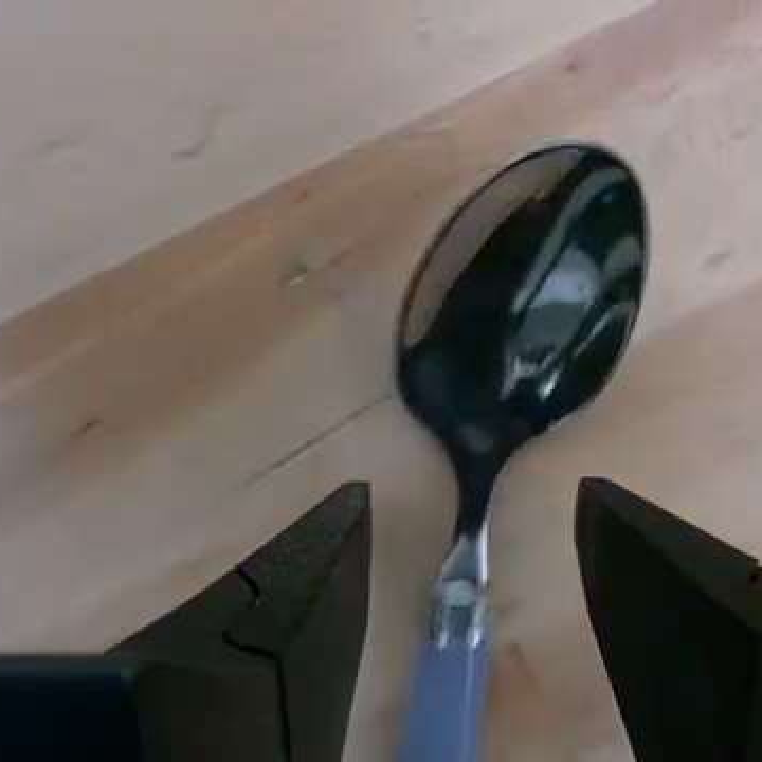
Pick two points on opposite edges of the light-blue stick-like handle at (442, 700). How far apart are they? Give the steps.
Physical size ≈ 1.3 cm
Edge pixels: (408, 698), (482, 703)
Size in the image = √((482 - 408)² + (703 - 698)²) = 74 px
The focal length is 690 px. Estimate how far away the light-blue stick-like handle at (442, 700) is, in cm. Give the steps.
Depth = focal length × physical size / size in the image = 690 × 1.3 / 74 = 12.1 cm
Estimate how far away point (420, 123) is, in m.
0.10
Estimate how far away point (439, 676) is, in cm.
12.2
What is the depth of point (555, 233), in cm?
9.3
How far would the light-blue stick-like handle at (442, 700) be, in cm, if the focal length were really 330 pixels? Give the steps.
Depth = focal length × physical size / size in the image = 330 × 1.3 / 74 = 5.8 cm
